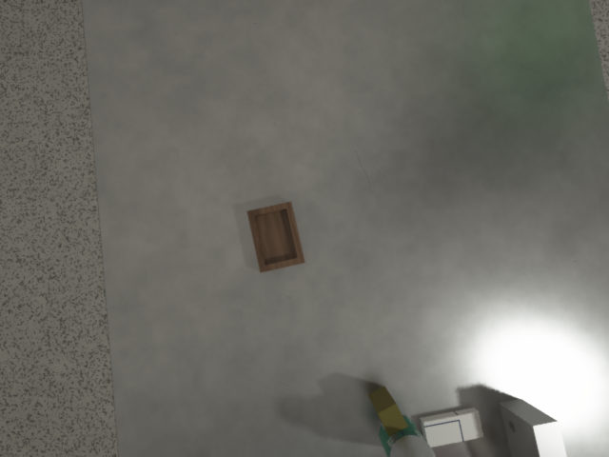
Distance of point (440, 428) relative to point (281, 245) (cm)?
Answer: 31.4
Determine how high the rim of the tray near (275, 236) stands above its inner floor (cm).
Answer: 1.2
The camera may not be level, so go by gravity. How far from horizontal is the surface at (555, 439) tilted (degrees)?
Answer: 0
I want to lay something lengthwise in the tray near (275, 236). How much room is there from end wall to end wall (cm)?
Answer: 6.7
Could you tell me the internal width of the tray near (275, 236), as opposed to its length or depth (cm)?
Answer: 4.4
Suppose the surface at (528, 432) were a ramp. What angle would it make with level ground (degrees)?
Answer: 90
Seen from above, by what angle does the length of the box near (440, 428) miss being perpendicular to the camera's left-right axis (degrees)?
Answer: 79
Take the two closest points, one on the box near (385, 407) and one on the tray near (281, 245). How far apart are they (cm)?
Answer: 19.4
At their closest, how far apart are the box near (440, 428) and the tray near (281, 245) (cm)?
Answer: 25.5
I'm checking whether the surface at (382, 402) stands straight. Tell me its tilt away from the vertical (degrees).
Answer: 0
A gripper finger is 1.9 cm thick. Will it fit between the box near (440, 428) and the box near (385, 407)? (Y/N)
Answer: Y
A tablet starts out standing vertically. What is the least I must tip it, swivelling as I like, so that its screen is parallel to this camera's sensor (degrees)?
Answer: 85
